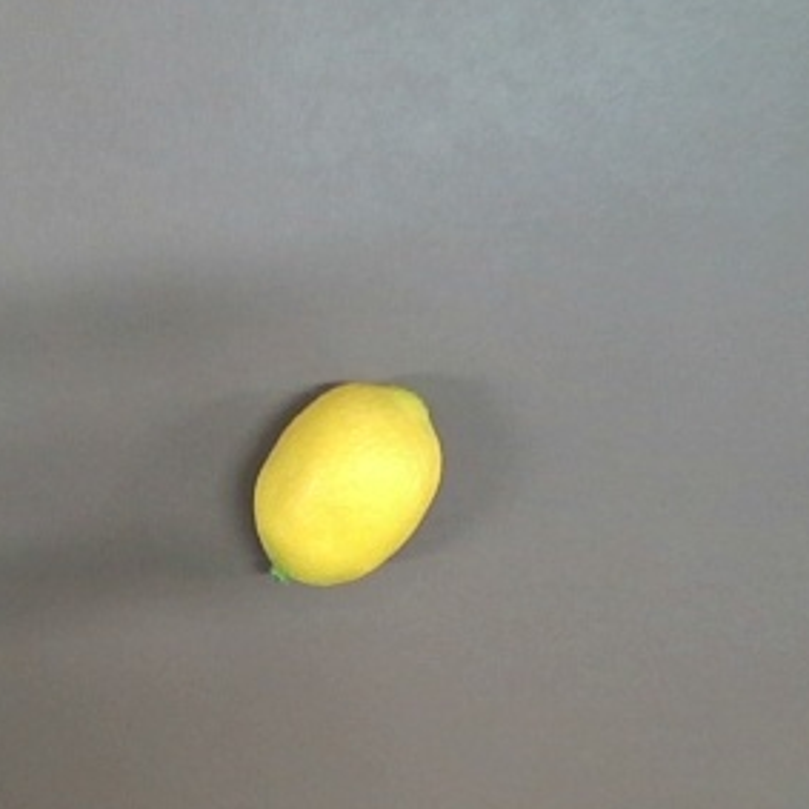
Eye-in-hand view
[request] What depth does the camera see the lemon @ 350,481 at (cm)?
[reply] Approx. 39.0 cm.
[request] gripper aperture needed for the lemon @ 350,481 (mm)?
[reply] Approx. 66 mm.
